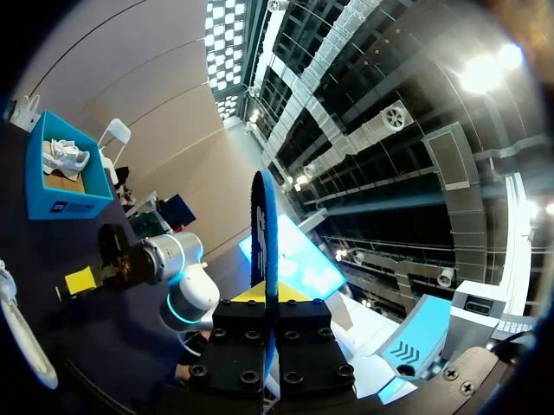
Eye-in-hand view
(1) Give me the range from the camera to the spot at (375, 330). Give it in meters. Digits only.
Solution: 2.12
(2) Say the depth of the spot at (300, 82). Give it in meters. Digits only.
Solution: 4.08
(3) Report the point-to-point distance between the spot at (300, 82) and the spot at (376, 82). Give it in meters. Digits only.
Solution: 2.06
(4) How far does the camera sit from the spot at (364, 321) (meters)? Digits only.
Solution: 2.49
(5) If you measured from the camera, would the spot at (150, 87) or the spot at (280, 70) be closer?
Solution: spot at (150, 87)
(6) Find out if the spot at (376, 82) is farther than 1 m from the camera
Return a boolean.
Solution: True
(7) how far away is the spot at (396, 283) from the camera in this shot
Give it in meters. Digits only.
Solution: 5.58
